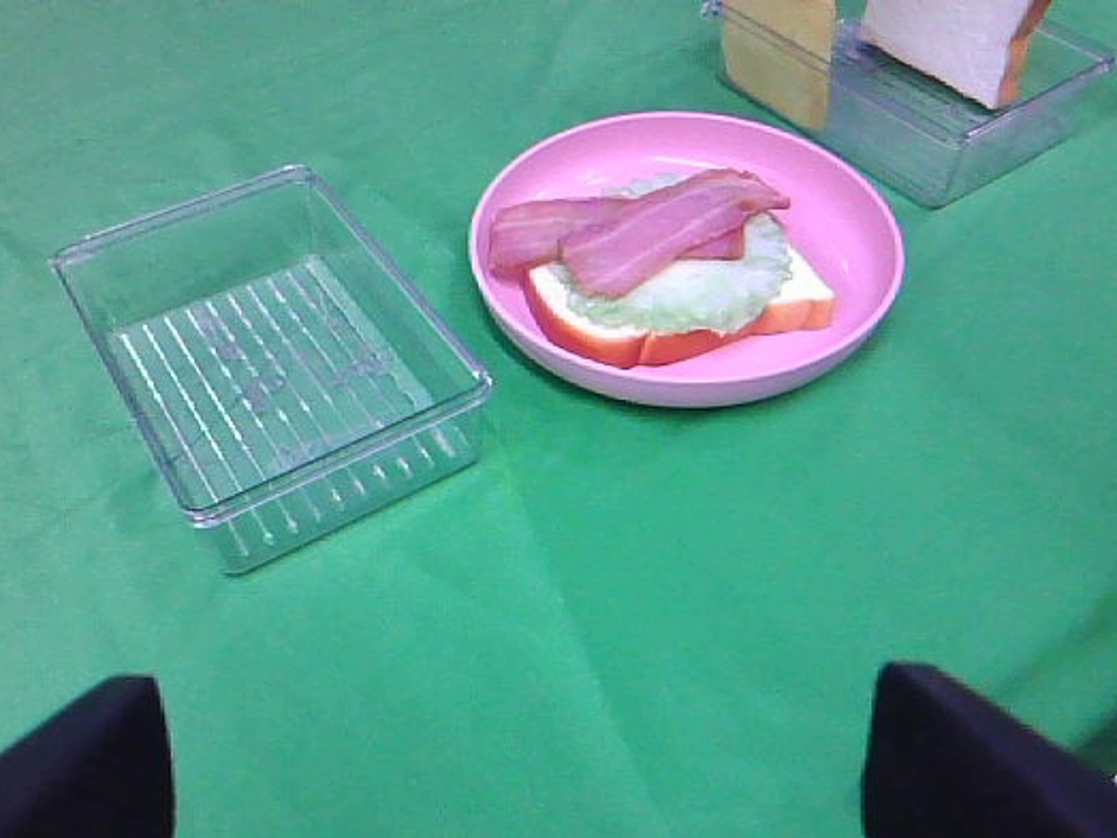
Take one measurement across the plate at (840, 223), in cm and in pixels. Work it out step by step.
Physical span ≈ 20.8 cm
Opposite edges: (470, 258), (902, 258)
Apparent span = 902 - 470 = 432 px
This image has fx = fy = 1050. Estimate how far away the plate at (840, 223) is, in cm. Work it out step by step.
Depth = focal length × physical span / apparent span = 1050 × 20.8 / 432 = 50.6 cm
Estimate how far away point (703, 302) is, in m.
0.49
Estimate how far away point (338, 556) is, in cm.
43.7
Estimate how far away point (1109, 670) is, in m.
0.40
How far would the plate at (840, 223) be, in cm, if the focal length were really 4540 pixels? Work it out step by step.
Depth = focal length × physical span / apparent span = 4540 × 20.8 / 432 = 218.6 cm
